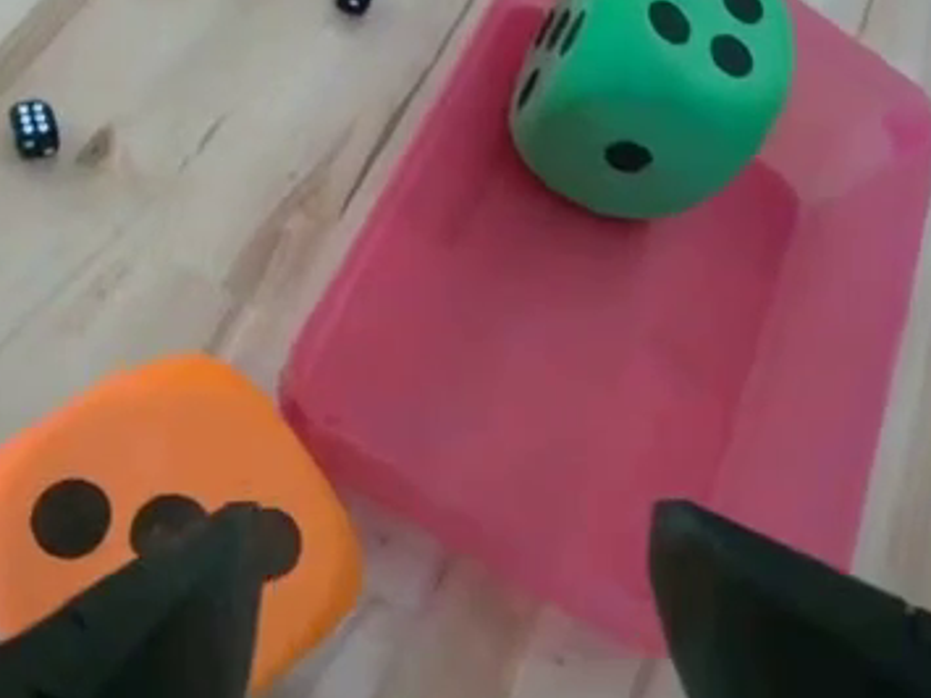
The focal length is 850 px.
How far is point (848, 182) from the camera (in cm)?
37.2
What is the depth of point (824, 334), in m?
0.335
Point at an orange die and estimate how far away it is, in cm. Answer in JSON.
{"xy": [171, 444], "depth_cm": 19.8}
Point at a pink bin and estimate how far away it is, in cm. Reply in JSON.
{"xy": [562, 366], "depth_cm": 33.1}
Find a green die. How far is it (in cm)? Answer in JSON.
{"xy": [654, 82], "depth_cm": 28.4}
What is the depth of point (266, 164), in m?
0.313
